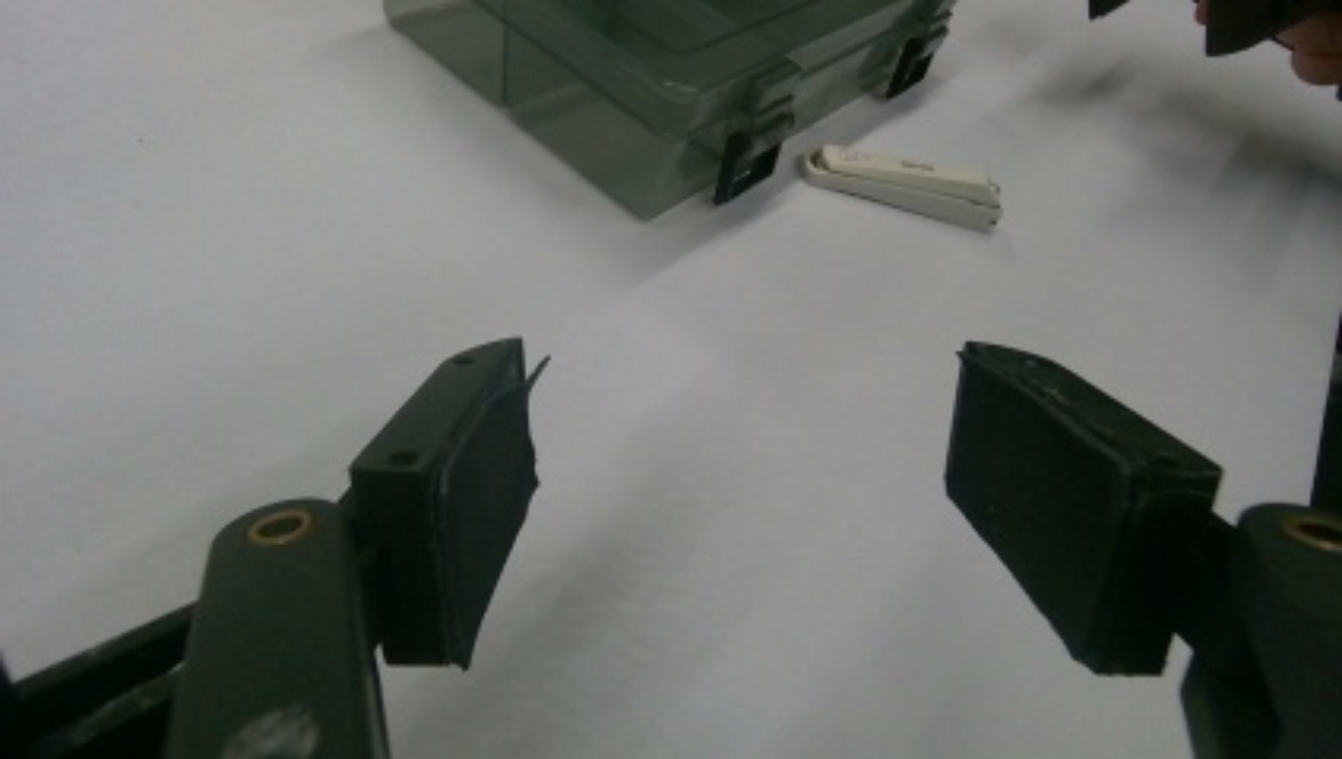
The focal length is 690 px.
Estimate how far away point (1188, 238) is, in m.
0.28
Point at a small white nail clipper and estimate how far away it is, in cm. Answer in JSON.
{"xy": [947, 194], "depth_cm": 23.8}
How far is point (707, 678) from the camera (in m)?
0.14
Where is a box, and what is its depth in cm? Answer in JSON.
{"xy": [663, 86], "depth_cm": 17.5}
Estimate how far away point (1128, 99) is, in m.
0.34
